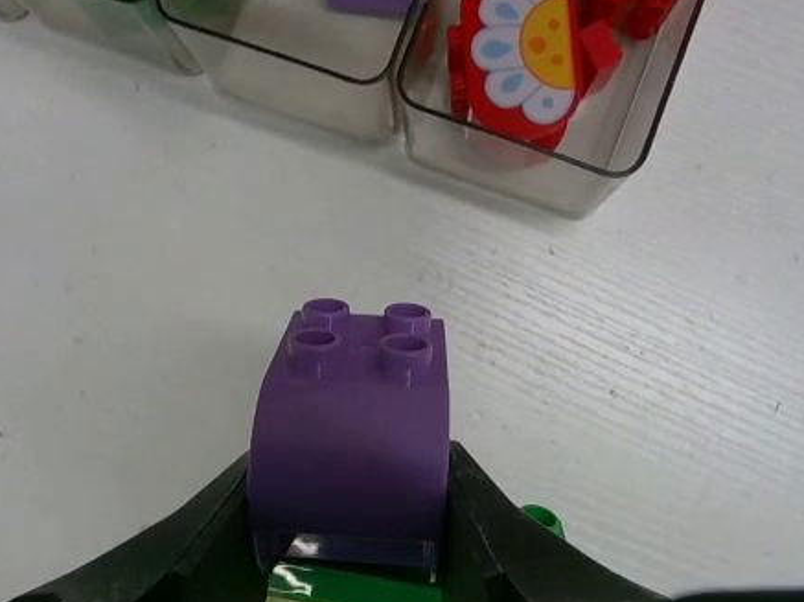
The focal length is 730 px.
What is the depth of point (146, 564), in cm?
8.7
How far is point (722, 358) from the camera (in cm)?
26.8
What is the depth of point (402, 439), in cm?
11.6
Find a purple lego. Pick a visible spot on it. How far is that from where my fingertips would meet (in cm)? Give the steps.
Where the fingertips would meet: at (355, 460), depth ≈ 14.9 cm
Purple lego: at (350, 442), depth ≈ 11.6 cm
Forward = object depth − fingertip depth = 11.6 − 14.9 = -3.3 cm
Right of the fingertips ≈ 0.0 cm
Down from the fingertips ≈ -0.7 cm
Straight-line distance = √(forward² + right² + down²) = √((-3.3)² + 0.0² + (-0.7)²) = 3.4 cm
